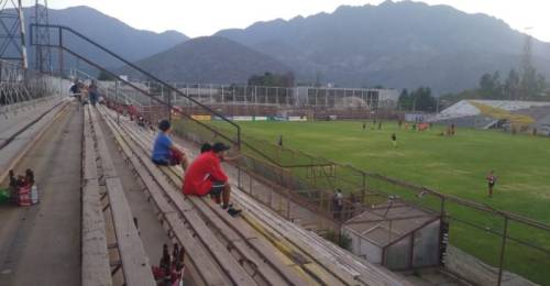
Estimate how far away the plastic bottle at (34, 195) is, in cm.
566.4
